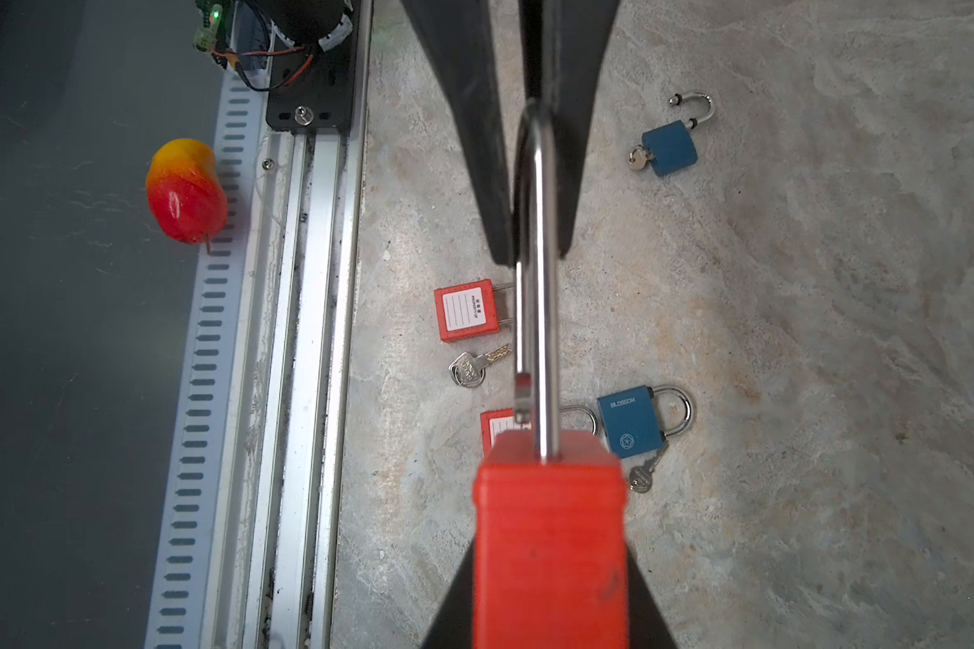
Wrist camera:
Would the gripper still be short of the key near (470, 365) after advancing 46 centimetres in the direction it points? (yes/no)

no

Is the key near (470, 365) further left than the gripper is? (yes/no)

yes

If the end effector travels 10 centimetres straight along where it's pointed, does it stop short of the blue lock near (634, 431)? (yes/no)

yes

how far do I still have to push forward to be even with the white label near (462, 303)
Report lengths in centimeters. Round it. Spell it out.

twenty-three centimetres

